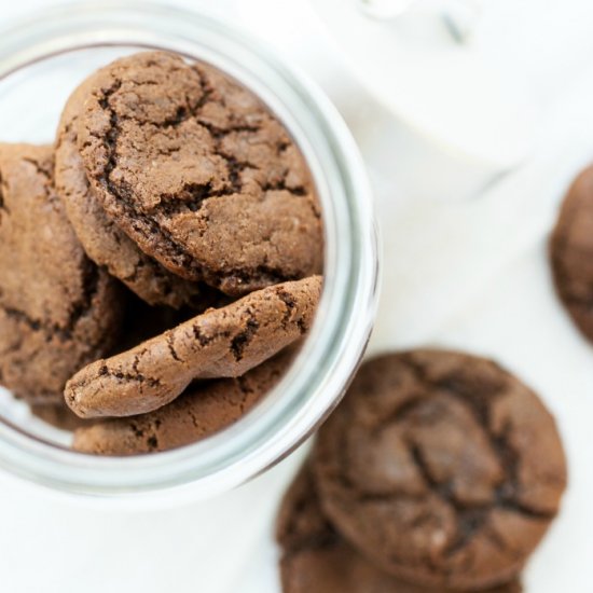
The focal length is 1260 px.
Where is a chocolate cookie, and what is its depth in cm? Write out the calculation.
Location: (196, 352)
Endpoints: (69, 405), (319, 293)
Apparent size = sqrt((319 - 69)**2 + (405 - 293)**2) = 274 px
Actual size ~ 6.2 cm
Depth = focal length * actual size / apparent size = 1260 * 6.2 / 274 = 28.5 cm
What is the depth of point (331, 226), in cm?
33.3
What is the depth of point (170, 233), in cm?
30.1
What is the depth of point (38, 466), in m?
0.333
